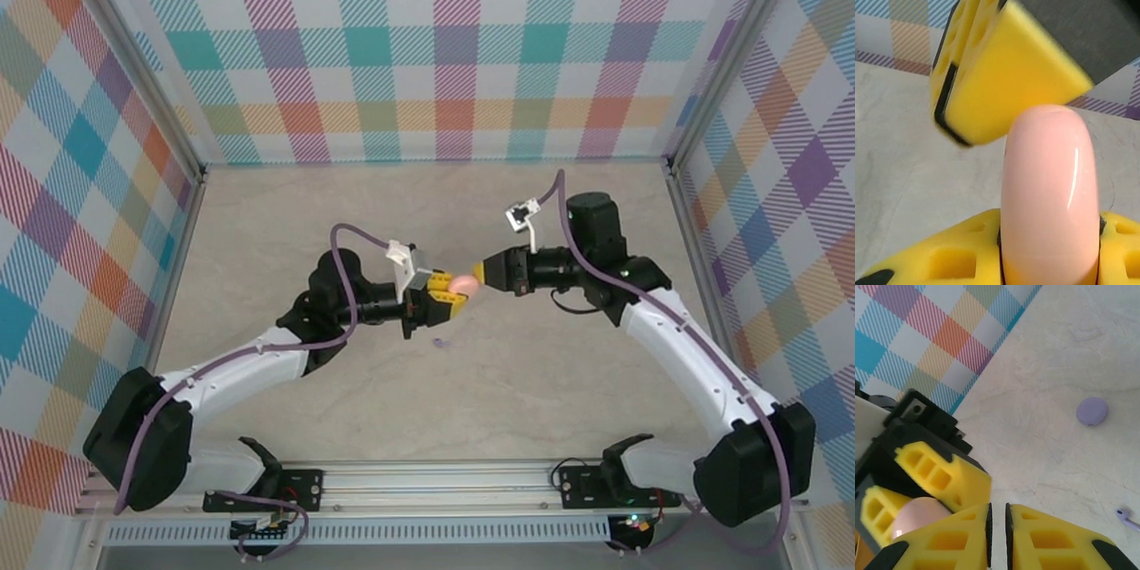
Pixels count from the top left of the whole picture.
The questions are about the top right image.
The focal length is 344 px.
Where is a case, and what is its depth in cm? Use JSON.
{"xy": [1050, 182], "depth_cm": 6.2}
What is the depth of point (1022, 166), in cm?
6.5
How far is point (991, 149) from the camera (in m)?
0.518
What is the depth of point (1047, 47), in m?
0.089
